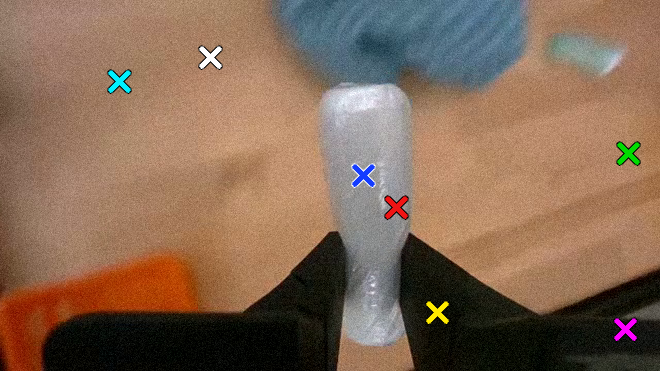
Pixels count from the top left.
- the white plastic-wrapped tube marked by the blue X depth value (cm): 9.4
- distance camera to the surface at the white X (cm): 30.7
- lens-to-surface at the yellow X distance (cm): 6.7
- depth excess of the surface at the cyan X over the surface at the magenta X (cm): 26.1
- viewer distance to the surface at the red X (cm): 9.6
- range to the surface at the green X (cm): 36.2
